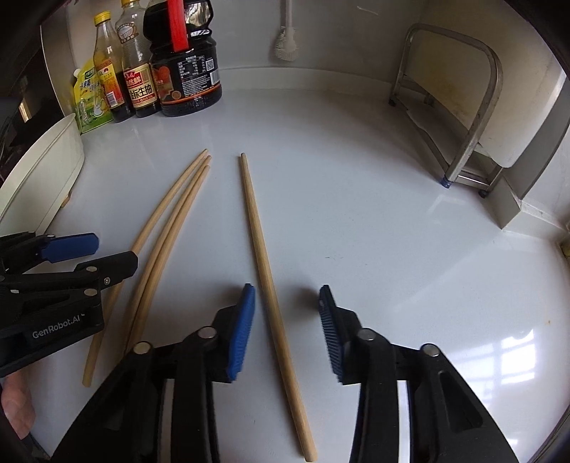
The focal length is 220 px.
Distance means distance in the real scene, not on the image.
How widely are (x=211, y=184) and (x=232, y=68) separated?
0.268m

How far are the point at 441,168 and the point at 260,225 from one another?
227mm

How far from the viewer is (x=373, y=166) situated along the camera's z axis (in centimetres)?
19.5

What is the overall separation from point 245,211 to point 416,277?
134 millimetres

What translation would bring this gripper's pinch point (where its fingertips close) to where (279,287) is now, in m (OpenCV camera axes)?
(-0.005, -0.009, 0.002)

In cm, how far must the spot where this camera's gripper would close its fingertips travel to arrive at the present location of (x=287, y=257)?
3.0

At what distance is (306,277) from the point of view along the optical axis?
135 mm

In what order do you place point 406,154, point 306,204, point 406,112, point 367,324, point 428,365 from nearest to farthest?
1. point 428,365
2. point 367,324
3. point 306,204
4. point 406,154
5. point 406,112

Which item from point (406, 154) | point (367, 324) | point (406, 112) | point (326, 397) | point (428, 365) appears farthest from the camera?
point (406, 112)

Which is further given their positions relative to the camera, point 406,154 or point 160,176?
point 406,154

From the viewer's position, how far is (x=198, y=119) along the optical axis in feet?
0.812

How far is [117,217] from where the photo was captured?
159mm

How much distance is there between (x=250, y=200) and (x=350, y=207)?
3.04 inches

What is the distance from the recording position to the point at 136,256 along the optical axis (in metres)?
0.128

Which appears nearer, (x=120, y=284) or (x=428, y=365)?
(x=428, y=365)

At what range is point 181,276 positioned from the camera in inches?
5.22

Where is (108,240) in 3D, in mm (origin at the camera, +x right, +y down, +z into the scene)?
(-155, -2, 145)

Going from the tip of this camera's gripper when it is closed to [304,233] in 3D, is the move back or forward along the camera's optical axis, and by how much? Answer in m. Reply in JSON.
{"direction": "forward", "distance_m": 0.023}

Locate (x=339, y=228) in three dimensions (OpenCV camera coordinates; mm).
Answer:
(38, -11, 155)

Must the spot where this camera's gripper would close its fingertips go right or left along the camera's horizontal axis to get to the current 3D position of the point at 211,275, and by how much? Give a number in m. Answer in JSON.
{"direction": "left", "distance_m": 0.049}

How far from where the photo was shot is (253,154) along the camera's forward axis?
200 mm

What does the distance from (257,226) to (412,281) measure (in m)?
0.115

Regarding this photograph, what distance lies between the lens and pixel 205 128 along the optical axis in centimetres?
23.2

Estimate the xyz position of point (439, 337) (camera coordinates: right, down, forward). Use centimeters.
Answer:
(10.3, 6.4, 11.1)

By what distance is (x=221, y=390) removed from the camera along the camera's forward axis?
3.83 inches

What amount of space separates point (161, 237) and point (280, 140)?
151 millimetres
